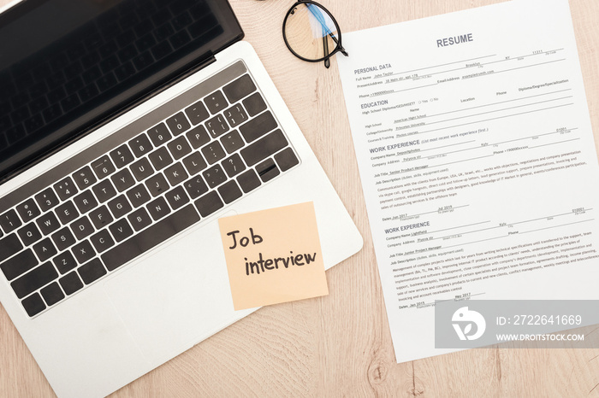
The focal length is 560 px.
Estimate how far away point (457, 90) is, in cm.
49.8
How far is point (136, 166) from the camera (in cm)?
47.3
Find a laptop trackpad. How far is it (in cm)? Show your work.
Pixel: (176, 295)
Opposite edges: (133, 337), (221, 243)
Size in the image = sqrt((221 - 133)**2 + (337 - 243)**2) = 129 px
Physical size ~ 10.8 cm
Depth = focal length * physical size / size in the image = 560 * 10.8 / 129 = 46.9 cm
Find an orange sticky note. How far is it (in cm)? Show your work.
Pixel: (273, 255)
Opposite edges: (227, 261), (320, 250)
Size in the image = sqrt((320 - 227)**2 + (261 - 250)**2) = 94 px
Physical size ~ 8.0 cm
Depth = focal length * physical size / size in the image = 560 * 8.0 / 94 = 47.7 cm
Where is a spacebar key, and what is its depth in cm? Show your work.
Pixel: (150, 237)
Opposite edges: (104, 264), (196, 211)
Size in the image = sqrt((196 - 104)**2 + (264 - 211)**2) = 106 px
Physical size ~ 8.8 cm
Depth = focal length * physical size / size in the image = 560 * 8.8 / 106 = 46.5 cm
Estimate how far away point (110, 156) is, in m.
0.474
